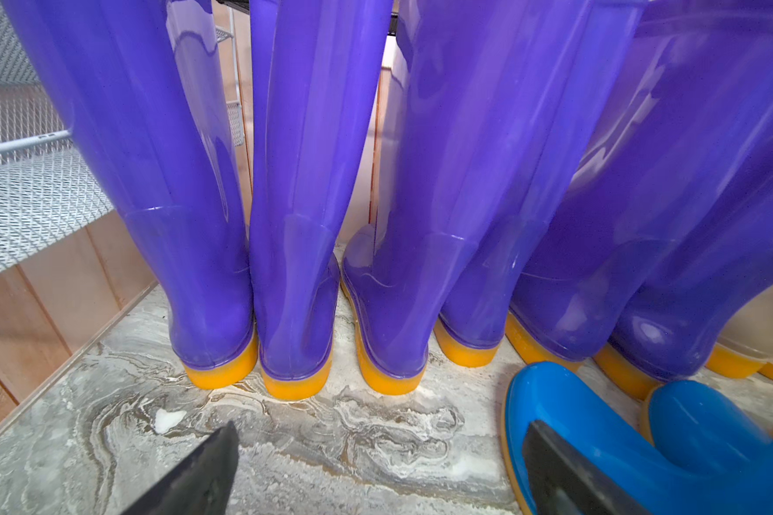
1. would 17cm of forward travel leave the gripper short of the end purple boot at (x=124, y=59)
No.
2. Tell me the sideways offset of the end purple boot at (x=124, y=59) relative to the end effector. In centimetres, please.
Left: 10.1cm.
